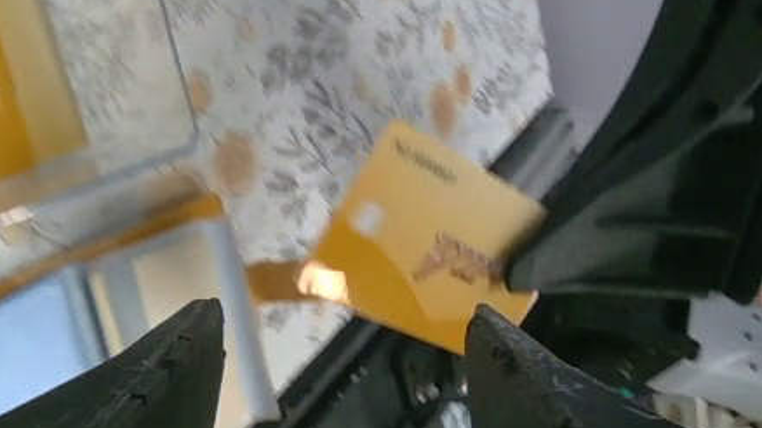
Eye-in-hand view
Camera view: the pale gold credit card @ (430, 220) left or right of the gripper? right
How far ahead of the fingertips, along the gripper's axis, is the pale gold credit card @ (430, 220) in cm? 5.9 centimeters
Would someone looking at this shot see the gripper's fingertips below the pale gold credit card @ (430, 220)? yes
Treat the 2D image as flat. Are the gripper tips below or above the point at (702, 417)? above
